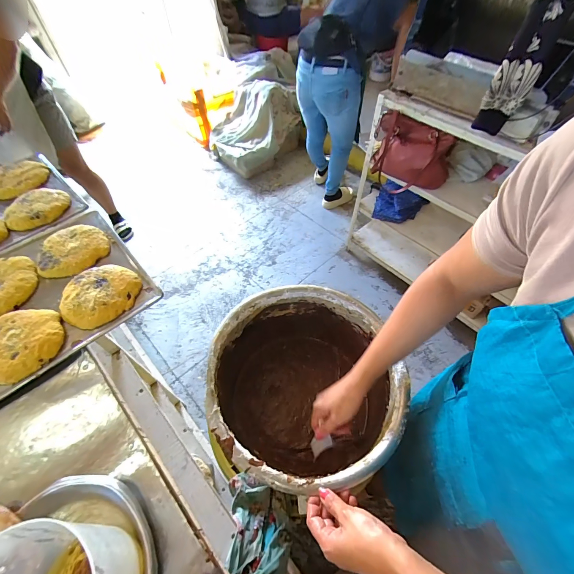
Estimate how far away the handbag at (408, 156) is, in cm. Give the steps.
Edge pixels: (413, 118), (395, 193)
Real size ≈ 28.3 cm
Apparent size = √((413 - 395)² + (193 - 118)²) = 77 px
Focal length ≈ 290 px
Distance from the camera = focal length · real size / apparent size = 290 · 28.3 / 77 = 106.6 cm
